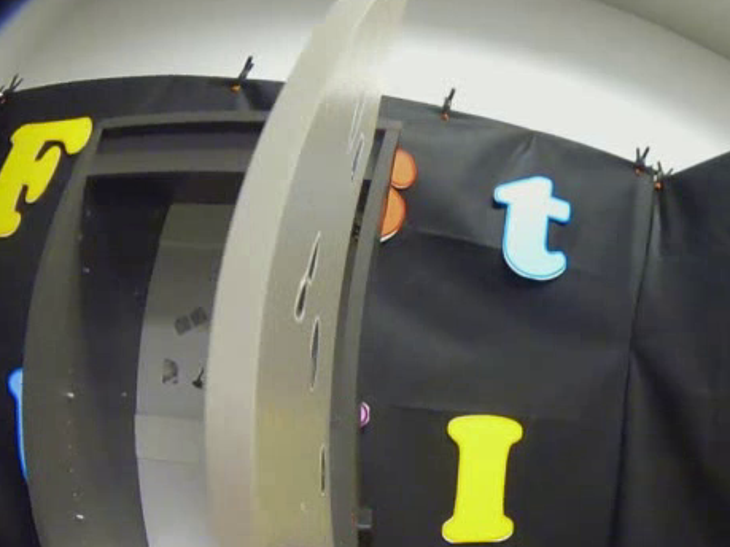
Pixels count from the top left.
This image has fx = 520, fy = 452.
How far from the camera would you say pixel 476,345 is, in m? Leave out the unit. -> 1.091
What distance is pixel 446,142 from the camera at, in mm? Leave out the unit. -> 1194
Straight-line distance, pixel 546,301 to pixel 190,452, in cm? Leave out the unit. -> 82.2
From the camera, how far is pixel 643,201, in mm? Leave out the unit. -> 1208
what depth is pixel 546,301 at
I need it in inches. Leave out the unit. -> 44.1
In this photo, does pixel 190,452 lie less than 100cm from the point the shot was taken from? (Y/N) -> Y
